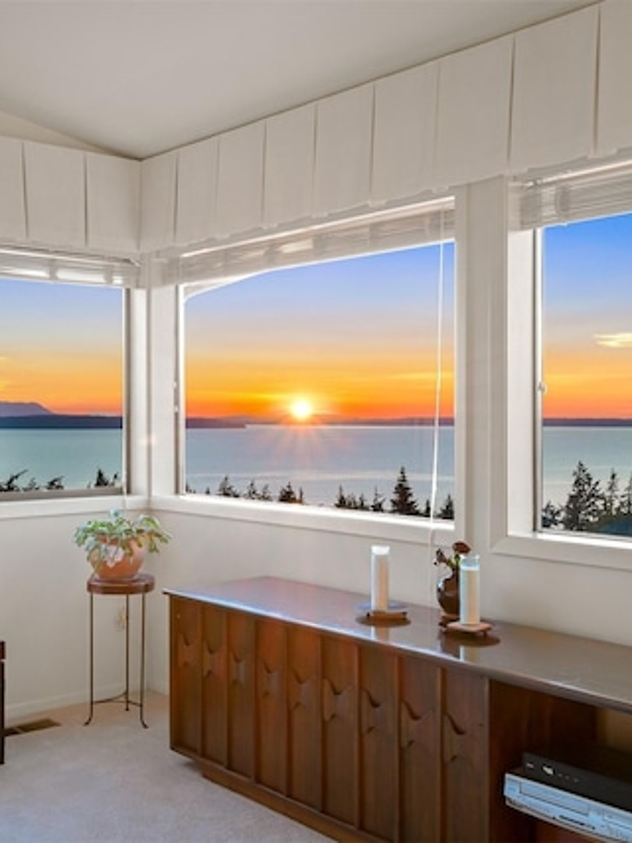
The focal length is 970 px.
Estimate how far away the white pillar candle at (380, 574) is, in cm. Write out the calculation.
Opposite edges: (380, 545), (379, 612)
True size ≈ 21.9 cm
Apparent size = √((380 - 379)² + (612 - 545)²) = 67 px
Depth = focal length · true size / apparent size = 970 · 21.9 / 67 = 317.1 cm
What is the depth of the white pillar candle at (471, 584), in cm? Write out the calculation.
Opposite edges: (470, 553), (470, 625)
True size ≈ 21.8 cm
Apparent size = 625 - 553 = 72 px
Depth = focal length · true size / apparent size = 970 · 21.8 / 72 = 293.7 cm
